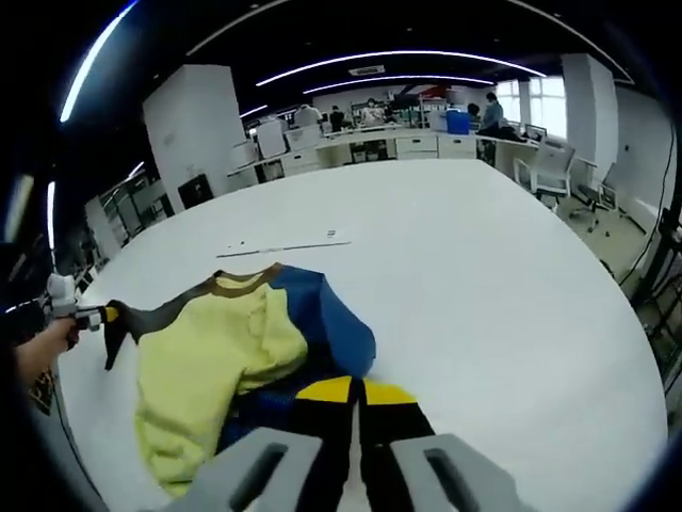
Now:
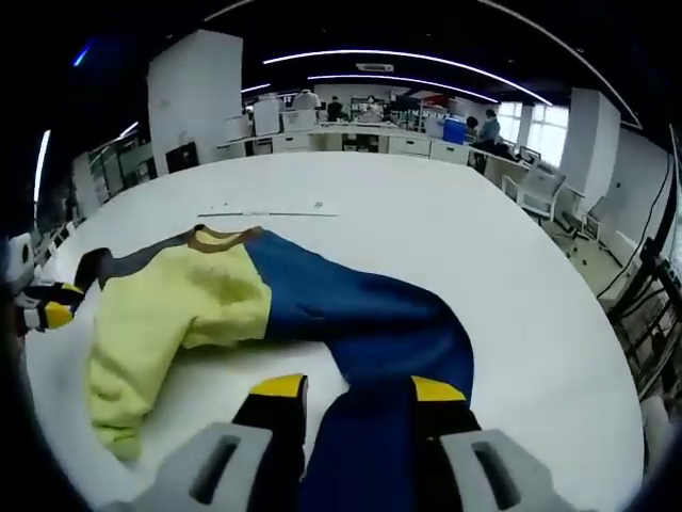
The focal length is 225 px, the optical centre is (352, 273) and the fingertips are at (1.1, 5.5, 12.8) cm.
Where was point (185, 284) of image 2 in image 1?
[216, 332]
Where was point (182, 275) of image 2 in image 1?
[212, 324]
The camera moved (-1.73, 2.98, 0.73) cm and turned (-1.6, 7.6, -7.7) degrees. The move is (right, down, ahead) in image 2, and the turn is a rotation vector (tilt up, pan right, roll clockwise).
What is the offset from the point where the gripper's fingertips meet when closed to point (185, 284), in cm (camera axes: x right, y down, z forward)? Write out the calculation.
Match in image 1: (216, 332)
Lens distortion: too large to triangulate
Depth by eye ≈ 20.4 cm
Right of the camera ≈ -18.9 cm
Down from the camera ≈ 1.2 cm
Offset = (right, down, depth) - fingertips = (-18.9, 1.2, 20.4) - (1.1, 5.5, 12.8) = (-20.0, -4.3, 7.6) cm
Would the fingertips close on that exact spot? no
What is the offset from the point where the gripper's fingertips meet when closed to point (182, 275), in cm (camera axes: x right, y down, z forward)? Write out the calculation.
Match in image 1: (212, 324)
Lens distortion: too large to triangulate
Depth by eye ≈ 21.4 cm
Right of the camera ≈ -20.4 cm
Down from the camera ≈ 0.2 cm
Offset = (right, down, depth) - fingertips = (-20.4, 0.2, 21.4) - (1.1, 5.5, 12.8) = (-21.5, -5.3, 8.6) cm
Would the fingertips close on that exact spot? no
